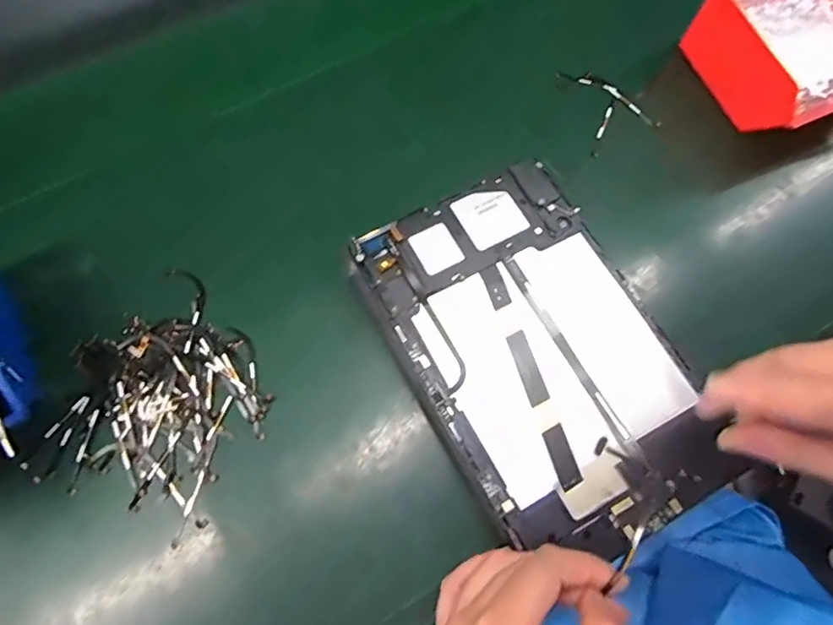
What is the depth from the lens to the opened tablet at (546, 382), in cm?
33.1
